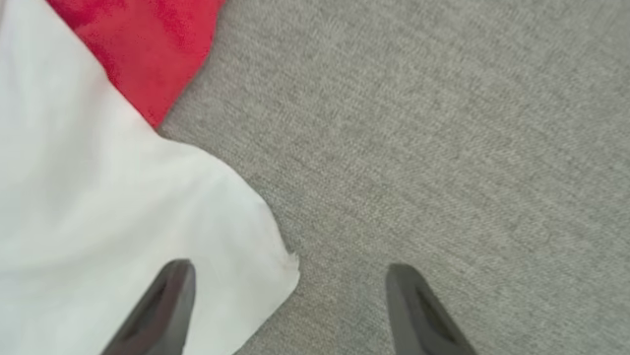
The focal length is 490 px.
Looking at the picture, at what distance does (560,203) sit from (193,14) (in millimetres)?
122

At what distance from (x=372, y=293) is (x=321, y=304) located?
1.6 cm

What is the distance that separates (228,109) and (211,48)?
19 millimetres

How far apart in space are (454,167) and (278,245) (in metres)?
0.058

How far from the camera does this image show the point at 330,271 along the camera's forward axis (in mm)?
151

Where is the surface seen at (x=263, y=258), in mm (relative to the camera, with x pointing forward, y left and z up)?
(149, 16, -26)

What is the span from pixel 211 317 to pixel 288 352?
0.092ft

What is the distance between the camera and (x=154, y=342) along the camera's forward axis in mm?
79

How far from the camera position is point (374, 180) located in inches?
5.93

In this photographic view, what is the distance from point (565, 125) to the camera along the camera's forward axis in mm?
153

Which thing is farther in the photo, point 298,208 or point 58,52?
point 298,208

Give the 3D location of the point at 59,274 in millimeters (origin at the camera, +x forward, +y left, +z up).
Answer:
(133, 75, -28)

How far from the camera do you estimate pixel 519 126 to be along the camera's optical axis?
0.153 m

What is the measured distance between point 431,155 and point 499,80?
3.0cm

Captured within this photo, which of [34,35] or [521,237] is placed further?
[521,237]

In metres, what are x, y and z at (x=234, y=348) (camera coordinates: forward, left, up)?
(0.150, 0.026, -0.056)

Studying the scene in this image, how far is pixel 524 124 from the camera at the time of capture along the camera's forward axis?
15.3 cm

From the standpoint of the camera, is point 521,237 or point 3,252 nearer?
point 3,252

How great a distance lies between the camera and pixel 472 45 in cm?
15.3

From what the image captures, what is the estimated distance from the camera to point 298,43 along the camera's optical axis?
0.150 m

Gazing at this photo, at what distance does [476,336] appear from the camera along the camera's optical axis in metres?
0.152
